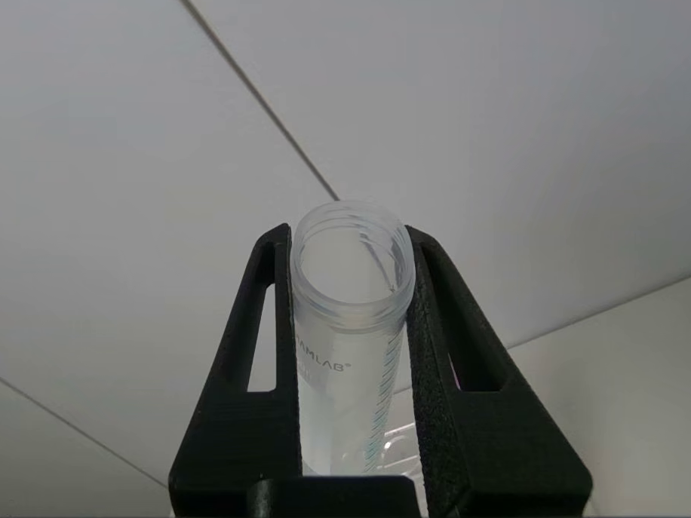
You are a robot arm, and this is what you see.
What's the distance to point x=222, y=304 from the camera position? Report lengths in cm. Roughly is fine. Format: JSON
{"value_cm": 42}
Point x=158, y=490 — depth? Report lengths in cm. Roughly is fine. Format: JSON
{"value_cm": 63}
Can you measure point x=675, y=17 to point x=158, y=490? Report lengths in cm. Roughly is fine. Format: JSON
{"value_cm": 71}
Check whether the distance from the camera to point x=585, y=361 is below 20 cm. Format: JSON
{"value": false}
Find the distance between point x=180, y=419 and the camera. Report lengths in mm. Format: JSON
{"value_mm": 524}
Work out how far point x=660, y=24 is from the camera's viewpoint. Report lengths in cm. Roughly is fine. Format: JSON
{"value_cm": 30}
